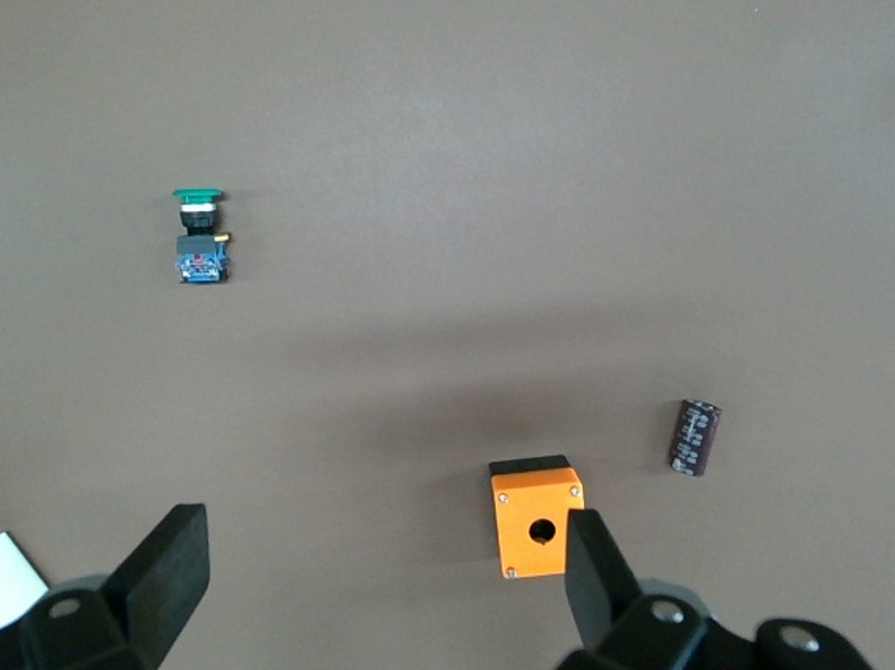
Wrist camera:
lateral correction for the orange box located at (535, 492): 98 millimeters right.
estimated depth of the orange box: 500 millimeters.
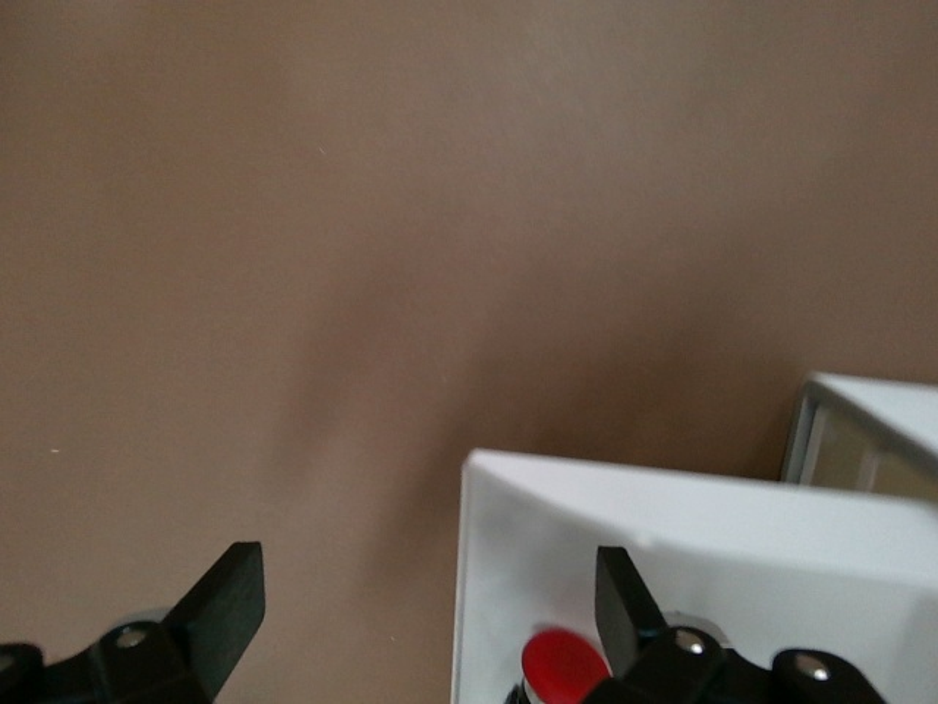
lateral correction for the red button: 49 millimeters right.
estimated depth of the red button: 230 millimeters.
